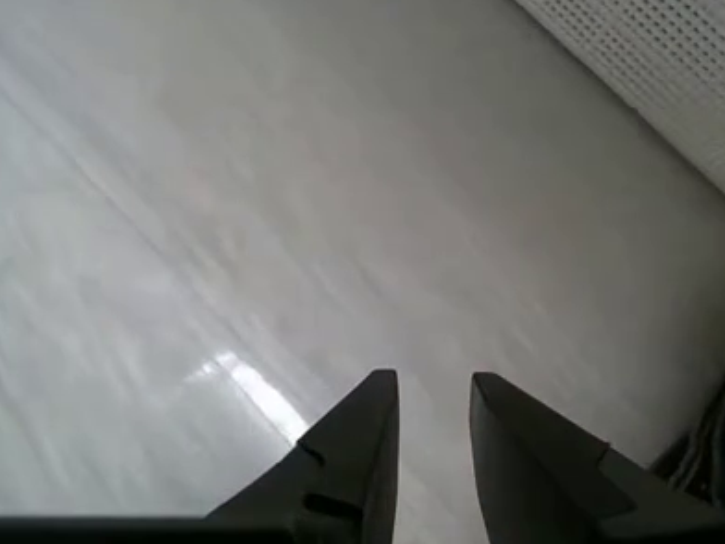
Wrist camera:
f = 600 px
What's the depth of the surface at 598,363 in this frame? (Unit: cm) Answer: ~16.9 centimetres
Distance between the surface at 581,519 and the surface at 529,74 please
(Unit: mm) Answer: ~190 millimetres
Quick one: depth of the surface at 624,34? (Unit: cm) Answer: ~18.6 centimetres
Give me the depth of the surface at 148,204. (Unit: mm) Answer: ~164 millimetres
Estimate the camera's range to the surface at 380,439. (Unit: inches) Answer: ~3.0 inches
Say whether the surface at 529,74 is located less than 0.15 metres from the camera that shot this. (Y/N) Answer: N
